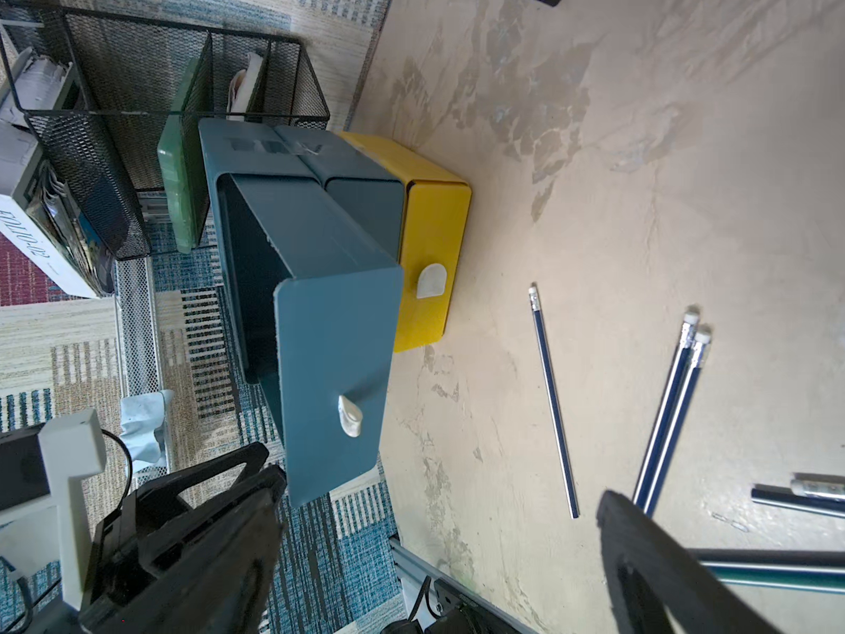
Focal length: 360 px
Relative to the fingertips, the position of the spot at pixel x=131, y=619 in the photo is lower.
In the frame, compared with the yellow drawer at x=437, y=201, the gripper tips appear lower.
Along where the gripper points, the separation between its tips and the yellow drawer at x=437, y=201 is 11.3 inches.
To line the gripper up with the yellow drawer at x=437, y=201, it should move 0.1 inches left and 1.0 inches up.
